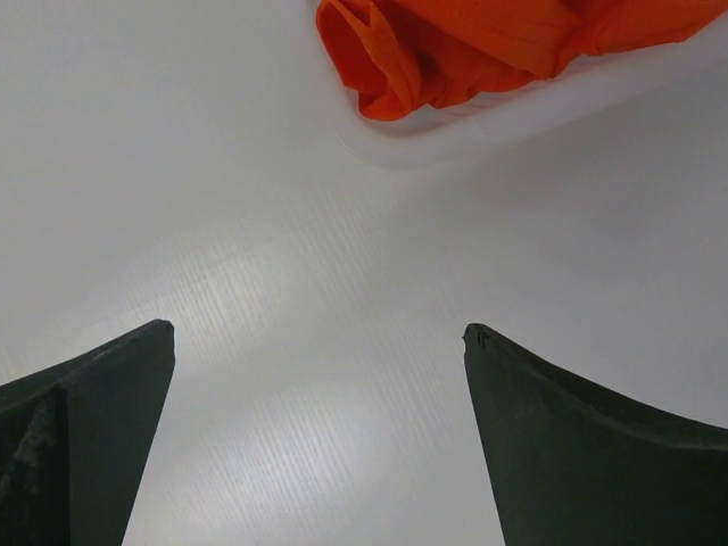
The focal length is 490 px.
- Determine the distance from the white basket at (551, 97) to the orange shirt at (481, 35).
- 4 centimetres
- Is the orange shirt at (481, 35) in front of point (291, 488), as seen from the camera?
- yes
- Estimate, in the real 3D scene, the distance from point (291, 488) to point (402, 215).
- 21 centimetres
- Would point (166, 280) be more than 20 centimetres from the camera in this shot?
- yes
